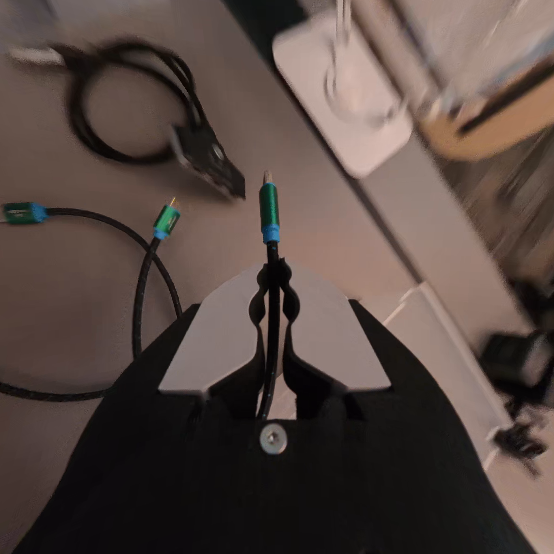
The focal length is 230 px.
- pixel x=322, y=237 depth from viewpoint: 338 millimetres
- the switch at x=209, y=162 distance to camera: 235 millimetres
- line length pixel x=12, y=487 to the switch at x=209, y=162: 354 millimetres
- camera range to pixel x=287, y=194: 325 millimetres
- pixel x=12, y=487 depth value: 211 millimetres
